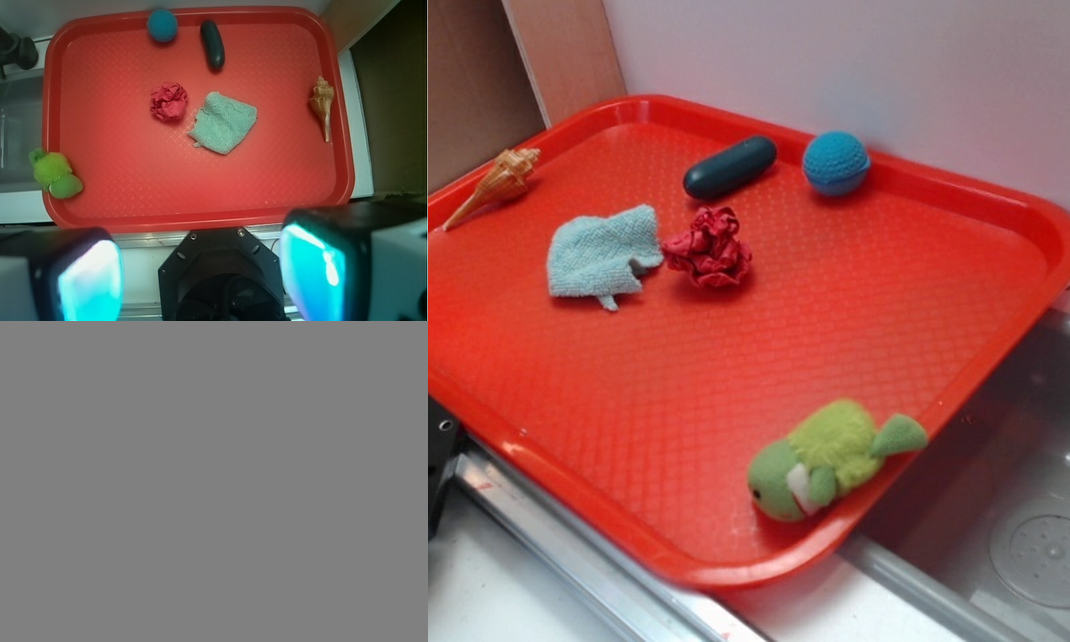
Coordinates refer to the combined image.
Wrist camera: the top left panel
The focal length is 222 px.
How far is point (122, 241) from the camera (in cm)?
29.6
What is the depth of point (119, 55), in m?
0.32
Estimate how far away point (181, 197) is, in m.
0.30
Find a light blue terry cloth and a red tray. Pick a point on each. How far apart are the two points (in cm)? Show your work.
Light blue terry cloth: pixel (222, 122), depth ≈ 29.7 cm
Red tray: pixel (200, 215), depth ≈ 29.1 cm
Gap across the image ≈ 12.6 cm
Depth gap = 29.7 - 29.1 = 0.6 cm
Total distance = sqrt(gap across the image^2 + depth gap^2) = sqrt(12.6^2 + 0.6^2) = 12.6 cm
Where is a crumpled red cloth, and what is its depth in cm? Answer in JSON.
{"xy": [168, 102], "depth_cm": 29.0}
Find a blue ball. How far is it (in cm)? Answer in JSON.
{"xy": [163, 25], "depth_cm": 29.2}
